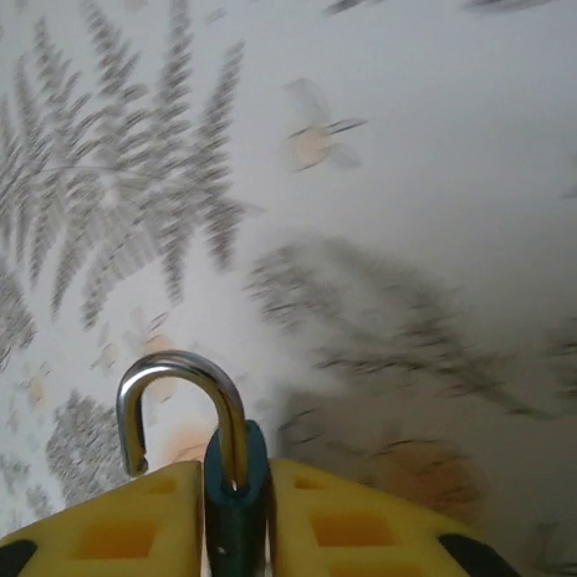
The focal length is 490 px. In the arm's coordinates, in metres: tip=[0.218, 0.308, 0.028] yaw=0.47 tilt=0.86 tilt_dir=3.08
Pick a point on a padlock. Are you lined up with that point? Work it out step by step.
Padlock: at (238, 494)
Where the gripper would land if lowered straight down: (284, 460)
Error right in the picture ≈ 0.007 m (measured in the arm's xy plane; from this camera angle, the point appears left of the landing spot)
Error up in the picture ≈ 0.002 m
Picture right, in the arm's axes = (cos(yaw), sin(yaw)) = (cos(0.47), sin(0.47)) = (0.892, 0.453)
Picture up, in the arm's axes = (-sin(yaw), cos(yaw)) = (-0.453, 0.892)
Move = error right × picture right + error up × picture up = 0.007 × (0.892, 0.453) + 0.002 × (-0.453, 0.892) = (0.005, 0.005) m
Target = tip + move = (0.218, 0.308) + (0.005, 0.005) = (0.223, 0.313) m
Length of the move = √(0.005² + 0.005²) = 0.007 m
Lined up (within 0.02 m)? 0.007 < 0.02, so yes
